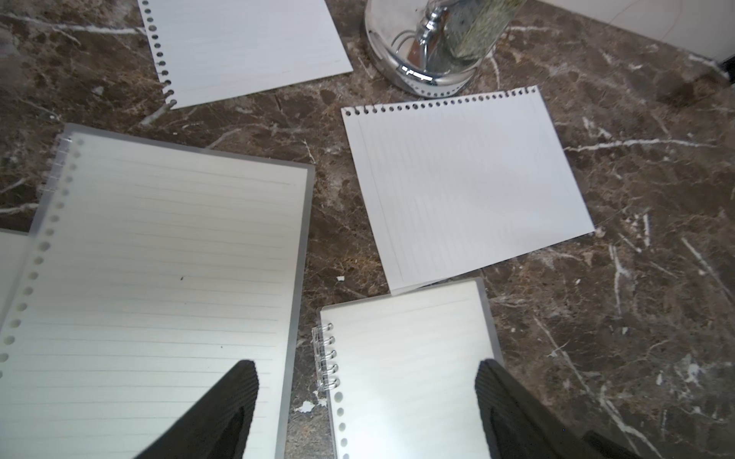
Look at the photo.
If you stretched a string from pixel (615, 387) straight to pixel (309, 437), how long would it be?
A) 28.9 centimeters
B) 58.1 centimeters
A) 28.9 centimeters
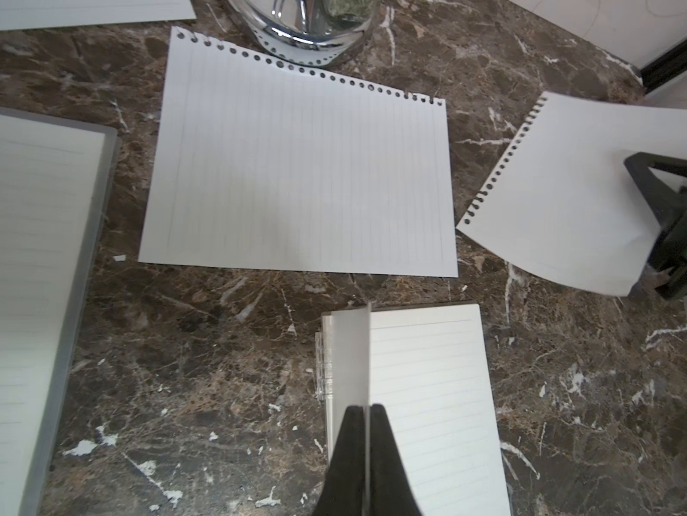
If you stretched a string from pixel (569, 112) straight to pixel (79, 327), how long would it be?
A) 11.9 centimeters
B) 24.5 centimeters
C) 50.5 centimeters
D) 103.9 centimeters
C) 50.5 centimeters
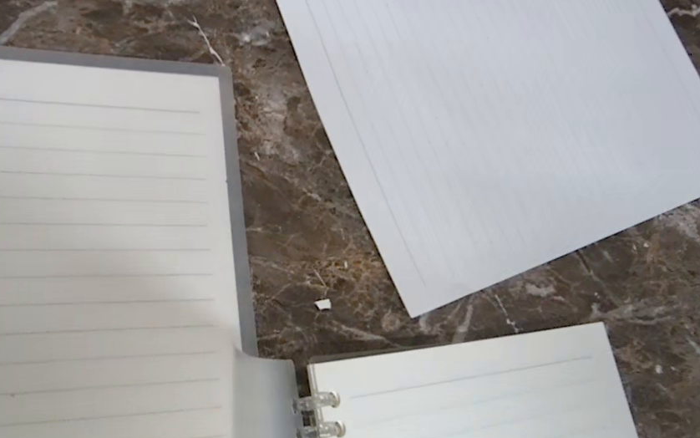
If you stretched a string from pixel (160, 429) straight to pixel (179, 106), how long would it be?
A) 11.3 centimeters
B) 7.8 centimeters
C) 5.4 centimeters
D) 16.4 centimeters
A) 11.3 centimeters
